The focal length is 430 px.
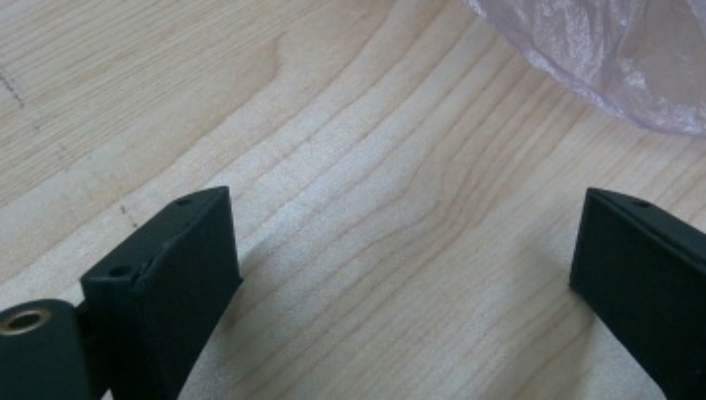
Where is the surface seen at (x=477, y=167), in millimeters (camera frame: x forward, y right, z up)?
(115, 34, 9)

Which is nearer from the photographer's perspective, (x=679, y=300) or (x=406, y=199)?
(x=679, y=300)

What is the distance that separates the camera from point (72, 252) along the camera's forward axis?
0.11 meters

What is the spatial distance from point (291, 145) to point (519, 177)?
0.06 metres

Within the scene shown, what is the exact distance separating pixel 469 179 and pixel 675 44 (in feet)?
0.28

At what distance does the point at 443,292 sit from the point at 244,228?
5.2 cm

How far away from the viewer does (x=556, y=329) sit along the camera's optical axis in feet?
0.31

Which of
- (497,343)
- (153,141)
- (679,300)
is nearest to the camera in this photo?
(679,300)

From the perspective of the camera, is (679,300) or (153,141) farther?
(153,141)

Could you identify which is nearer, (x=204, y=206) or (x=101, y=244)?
(x=204, y=206)

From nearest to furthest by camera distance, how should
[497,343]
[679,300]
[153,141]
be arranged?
1. [679,300]
2. [497,343]
3. [153,141]

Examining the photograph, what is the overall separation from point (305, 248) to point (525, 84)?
81 millimetres

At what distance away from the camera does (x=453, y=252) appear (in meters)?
0.10

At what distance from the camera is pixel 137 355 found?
0.210 feet

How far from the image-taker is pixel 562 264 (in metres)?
0.10

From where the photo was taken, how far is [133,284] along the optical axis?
6.1 cm

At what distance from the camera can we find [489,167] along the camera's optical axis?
0.376 ft

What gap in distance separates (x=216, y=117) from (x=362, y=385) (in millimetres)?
83

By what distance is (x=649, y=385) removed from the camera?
0.09 meters

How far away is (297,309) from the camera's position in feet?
0.33

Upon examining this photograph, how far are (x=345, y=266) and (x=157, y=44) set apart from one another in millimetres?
96

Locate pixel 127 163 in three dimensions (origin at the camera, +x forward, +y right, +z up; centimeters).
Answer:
(12.0, -6.1, 1.0)

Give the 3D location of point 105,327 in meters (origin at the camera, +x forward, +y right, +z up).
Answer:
(0.063, -0.036, -0.018)
